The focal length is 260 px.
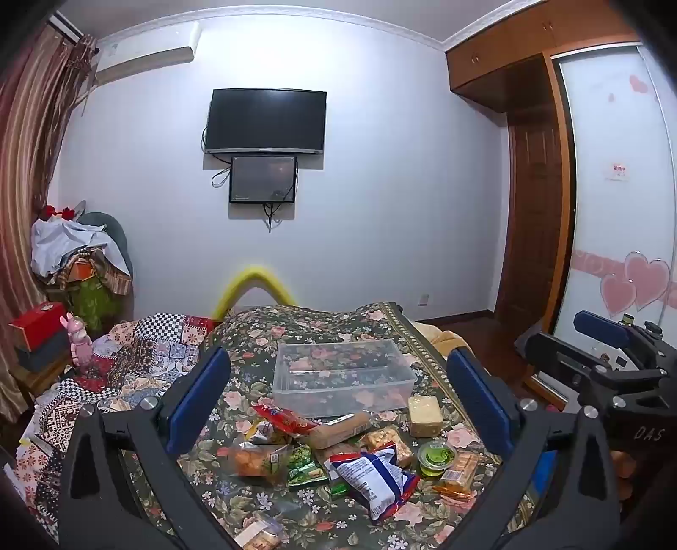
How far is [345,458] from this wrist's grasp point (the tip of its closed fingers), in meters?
0.24

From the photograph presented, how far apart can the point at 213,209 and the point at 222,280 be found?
0.45 metres

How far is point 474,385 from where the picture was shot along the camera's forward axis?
8.9 cm

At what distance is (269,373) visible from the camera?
1.752ft

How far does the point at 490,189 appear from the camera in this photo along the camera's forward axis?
77.31 inches

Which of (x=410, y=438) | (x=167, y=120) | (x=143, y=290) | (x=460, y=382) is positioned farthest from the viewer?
(x=143, y=290)

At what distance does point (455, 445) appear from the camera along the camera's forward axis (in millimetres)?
323

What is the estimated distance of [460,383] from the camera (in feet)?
0.33

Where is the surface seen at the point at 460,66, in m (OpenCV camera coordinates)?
(0.979, -1.676, 1.433)

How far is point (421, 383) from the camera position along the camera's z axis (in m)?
0.51

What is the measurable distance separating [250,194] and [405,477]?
58.34 inches

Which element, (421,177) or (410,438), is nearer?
(410,438)

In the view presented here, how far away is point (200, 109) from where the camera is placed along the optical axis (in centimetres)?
123.1

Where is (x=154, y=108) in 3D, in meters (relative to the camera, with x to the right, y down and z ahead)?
(-1.218, -1.090, 1.122)

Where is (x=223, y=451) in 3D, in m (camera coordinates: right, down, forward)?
(-0.189, 0.291, 0.319)

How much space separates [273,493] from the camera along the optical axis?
254mm

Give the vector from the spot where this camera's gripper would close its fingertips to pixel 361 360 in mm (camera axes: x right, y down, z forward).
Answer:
(51, 167, 446)

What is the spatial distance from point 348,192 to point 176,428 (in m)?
1.68

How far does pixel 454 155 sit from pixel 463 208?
450 millimetres

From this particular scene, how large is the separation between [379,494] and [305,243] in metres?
1.51

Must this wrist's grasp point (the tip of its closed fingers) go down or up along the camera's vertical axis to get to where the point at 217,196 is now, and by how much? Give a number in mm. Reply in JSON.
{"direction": "up", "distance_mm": 501}

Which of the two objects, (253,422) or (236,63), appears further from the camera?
(236,63)

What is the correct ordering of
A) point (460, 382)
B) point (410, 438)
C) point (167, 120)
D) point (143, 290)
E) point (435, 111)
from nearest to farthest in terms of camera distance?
point (460, 382) → point (410, 438) → point (167, 120) → point (143, 290) → point (435, 111)

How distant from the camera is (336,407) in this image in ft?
1.35

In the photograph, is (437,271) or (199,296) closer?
(199,296)

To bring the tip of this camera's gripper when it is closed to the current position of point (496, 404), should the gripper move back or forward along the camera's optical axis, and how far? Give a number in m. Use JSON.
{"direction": "back", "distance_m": 0.058}

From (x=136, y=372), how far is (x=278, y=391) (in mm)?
655
